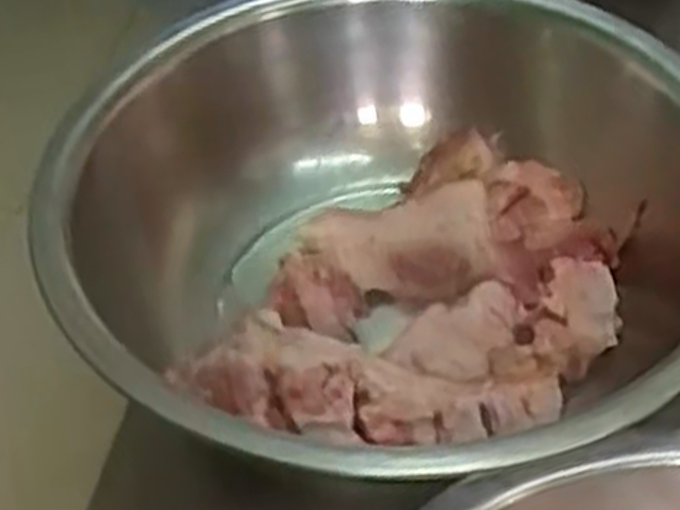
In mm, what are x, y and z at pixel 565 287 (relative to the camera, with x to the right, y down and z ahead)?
(144, 21, 704)

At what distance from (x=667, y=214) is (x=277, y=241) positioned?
0.891ft

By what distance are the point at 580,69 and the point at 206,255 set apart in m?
0.279

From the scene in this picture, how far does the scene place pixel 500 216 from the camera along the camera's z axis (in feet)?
2.543

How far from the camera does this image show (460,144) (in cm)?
82.6

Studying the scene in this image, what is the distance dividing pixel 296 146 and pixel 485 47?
0.151 meters

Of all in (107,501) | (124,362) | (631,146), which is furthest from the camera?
(631,146)

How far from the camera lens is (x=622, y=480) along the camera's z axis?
0.537 meters

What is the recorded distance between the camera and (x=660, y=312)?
2.513ft

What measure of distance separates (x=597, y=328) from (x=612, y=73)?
0.166 m

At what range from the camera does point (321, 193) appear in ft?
2.676

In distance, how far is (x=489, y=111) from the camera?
799 mm

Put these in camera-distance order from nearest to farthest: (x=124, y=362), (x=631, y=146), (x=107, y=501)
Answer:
(x=124, y=362)
(x=107, y=501)
(x=631, y=146)

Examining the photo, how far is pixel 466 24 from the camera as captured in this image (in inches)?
29.83

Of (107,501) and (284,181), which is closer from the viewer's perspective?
(107,501)

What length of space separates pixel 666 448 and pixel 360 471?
150 millimetres

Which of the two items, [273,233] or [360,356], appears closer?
[360,356]

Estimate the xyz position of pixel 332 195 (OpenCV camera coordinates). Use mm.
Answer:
(-5, -43, 816)

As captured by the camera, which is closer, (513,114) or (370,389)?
(370,389)

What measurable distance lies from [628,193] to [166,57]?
0.327 metres

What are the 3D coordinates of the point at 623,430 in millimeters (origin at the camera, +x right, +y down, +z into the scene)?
(137, 85, 534)

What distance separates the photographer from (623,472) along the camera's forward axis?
0.536 m

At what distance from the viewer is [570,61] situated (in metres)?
0.733
